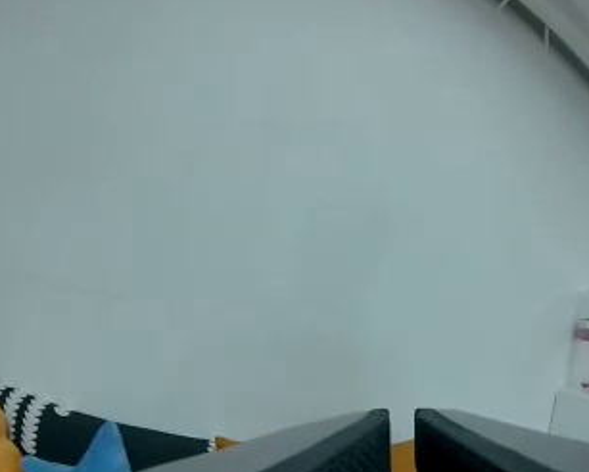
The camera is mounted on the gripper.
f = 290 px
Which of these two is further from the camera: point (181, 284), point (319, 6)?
point (319, 6)

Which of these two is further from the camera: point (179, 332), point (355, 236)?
point (355, 236)

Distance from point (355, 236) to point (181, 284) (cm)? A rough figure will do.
43

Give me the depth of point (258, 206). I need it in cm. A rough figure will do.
72

